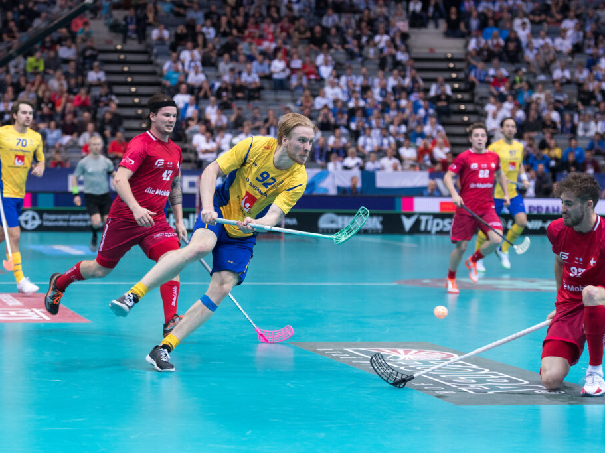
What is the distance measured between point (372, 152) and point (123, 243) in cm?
2964

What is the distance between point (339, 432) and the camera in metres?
9.52

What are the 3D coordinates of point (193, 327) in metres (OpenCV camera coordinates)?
(-0.77, 0.71, 12.67)

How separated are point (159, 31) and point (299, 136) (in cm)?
4033

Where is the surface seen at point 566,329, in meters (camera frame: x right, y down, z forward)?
(1.75, 0.68, 11.93)

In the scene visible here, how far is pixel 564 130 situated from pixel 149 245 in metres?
36.0

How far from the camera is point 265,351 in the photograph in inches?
561

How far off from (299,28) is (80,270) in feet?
127

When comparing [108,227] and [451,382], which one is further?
[108,227]

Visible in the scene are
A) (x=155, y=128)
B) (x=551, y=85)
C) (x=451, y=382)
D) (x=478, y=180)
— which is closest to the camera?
(x=451, y=382)

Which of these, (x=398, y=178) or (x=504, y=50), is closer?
(x=398, y=178)

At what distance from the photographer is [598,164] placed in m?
46.4

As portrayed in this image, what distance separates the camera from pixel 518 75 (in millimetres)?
53107

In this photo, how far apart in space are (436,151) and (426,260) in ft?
49.2

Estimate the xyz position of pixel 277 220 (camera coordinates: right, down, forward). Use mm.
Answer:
(-173, -41, 12281)

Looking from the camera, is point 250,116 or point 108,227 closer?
point 108,227

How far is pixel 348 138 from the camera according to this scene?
1850 inches

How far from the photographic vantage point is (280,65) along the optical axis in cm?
4978

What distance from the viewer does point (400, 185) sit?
4354 cm

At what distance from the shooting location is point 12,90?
148ft

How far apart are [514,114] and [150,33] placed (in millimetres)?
11045

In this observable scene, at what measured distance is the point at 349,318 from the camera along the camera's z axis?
1797 cm

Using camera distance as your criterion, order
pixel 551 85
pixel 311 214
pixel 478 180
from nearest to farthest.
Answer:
1. pixel 478 180
2. pixel 311 214
3. pixel 551 85
